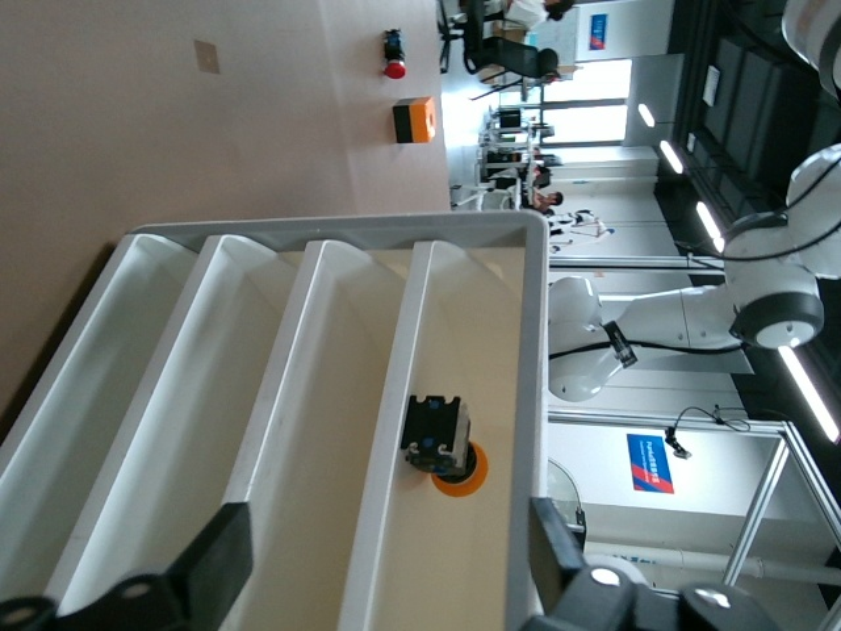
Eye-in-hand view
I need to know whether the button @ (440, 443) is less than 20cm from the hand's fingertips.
Yes
